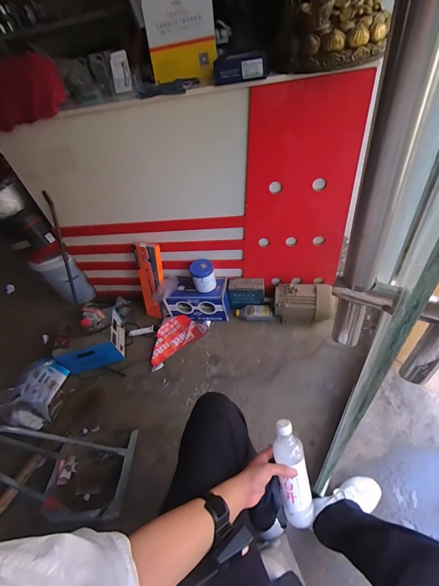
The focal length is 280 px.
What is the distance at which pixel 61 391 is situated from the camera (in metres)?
1.279

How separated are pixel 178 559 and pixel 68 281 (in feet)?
5.209

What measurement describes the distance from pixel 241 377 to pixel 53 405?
862mm

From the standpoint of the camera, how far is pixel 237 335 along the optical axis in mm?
1451

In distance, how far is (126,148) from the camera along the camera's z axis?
1.303m

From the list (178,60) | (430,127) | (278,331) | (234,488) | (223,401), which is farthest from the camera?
(278,331)

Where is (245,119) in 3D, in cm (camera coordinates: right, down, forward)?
(8.8, -59.7, 96.5)

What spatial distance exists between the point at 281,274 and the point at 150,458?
1.013 meters

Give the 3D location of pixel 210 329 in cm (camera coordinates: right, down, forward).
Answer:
(-4.6, 19.6, 150.5)

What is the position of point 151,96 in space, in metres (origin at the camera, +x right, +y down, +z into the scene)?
(-0.226, -0.650, 0.929)

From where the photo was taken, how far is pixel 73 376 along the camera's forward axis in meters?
1.425

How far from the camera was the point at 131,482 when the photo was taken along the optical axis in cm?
108.5

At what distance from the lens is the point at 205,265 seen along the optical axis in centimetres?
142.6

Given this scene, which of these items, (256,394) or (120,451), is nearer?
(120,451)

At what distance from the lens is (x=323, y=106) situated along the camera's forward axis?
2.983ft

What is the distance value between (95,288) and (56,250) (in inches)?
13.50

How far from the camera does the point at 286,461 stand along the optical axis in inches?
22.56

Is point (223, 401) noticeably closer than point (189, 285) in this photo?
Yes

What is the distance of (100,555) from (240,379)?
1044 millimetres

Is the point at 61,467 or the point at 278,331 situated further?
the point at 278,331

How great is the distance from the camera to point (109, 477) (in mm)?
1098

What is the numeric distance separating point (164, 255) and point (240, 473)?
111.6 centimetres

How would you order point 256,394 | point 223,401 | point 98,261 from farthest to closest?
point 98,261
point 256,394
point 223,401
